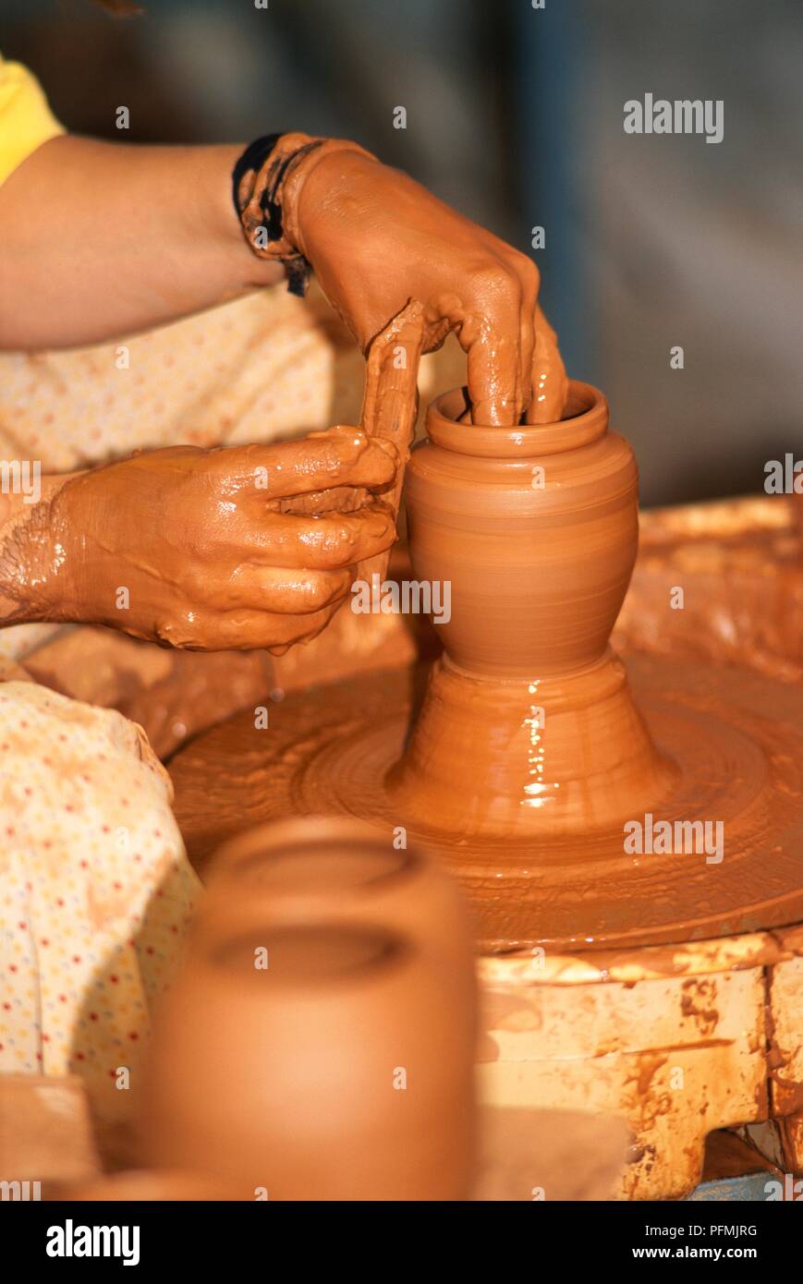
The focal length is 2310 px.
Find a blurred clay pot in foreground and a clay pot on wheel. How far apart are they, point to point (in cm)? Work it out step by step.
Blurred clay pot in foreground: at (315, 1065), depth ≈ 68.7 cm
Clay pot on wheel: at (527, 629), depth ≈ 101.5 cm
Offset across the image ≈ 15.4 cm
Depth offset = 101.5 - 68.7 = 32.8 cm
Distance = sqrt(offset across the image^2 + depth offset^2) = sqrt(15.4^2 + 32.8^2) = 36.2 cm
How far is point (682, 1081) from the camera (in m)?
0.93
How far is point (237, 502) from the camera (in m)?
0.94
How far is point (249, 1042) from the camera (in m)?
0.69
